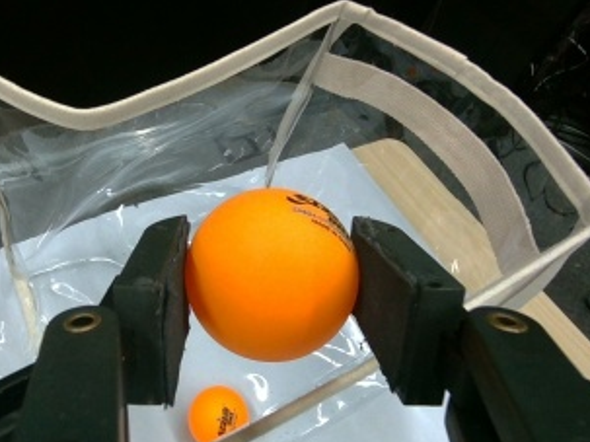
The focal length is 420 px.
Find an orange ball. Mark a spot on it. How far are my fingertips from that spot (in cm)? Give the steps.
Where the fingertips would meet: pixel (268, 250), depth ≈ 11.2 cm
Orange ball: pixel (271, 271), depth ≈ 7.7 cm
Ahead = object depth - fingertip depth = 7.7 - 11.2 = -3.5 cm
Right of the fingertips ≈ -0.2 cm
Down from the fingertips ≈ 0.2 cm
Straight-line distance = √(ahead² + right² + down²) = √((-3.5)² + (-0.2)² + 0.2²) = 3.5 cm
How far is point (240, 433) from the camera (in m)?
0.10
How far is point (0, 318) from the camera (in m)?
0.32
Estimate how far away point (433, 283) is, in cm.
6.9
